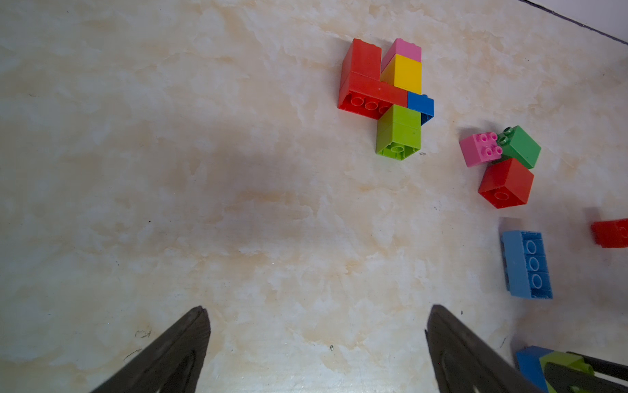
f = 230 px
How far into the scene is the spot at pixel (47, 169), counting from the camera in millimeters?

around 170 millimetres

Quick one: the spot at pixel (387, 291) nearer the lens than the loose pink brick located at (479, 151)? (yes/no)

yes

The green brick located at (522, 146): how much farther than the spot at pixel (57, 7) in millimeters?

around 68 millimetres

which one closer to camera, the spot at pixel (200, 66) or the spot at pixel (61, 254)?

the spot at pixel (61, 254)

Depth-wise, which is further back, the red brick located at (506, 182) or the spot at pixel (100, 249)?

the red brick located at (506, 182)

